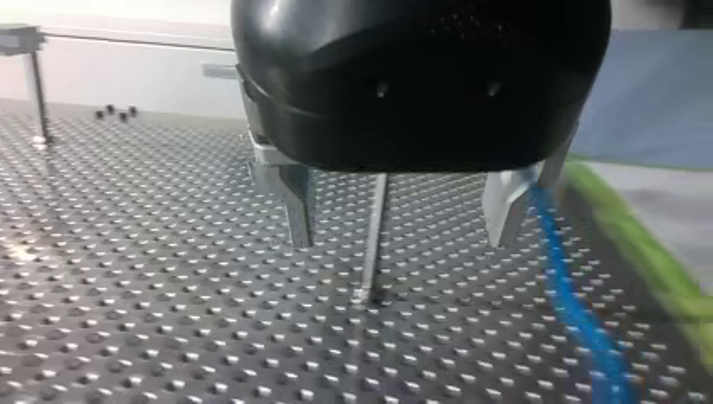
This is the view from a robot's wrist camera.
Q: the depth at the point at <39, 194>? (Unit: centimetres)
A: 41.5 centimetres
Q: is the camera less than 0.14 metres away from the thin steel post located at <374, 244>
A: no
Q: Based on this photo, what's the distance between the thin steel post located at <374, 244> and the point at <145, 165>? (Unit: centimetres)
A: 29.6 centimetres
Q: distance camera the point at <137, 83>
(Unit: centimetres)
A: 110.4 centimetres
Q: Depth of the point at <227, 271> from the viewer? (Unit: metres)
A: 0.333 metres
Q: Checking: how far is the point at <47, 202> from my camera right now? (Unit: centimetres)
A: 40.1 centimetres
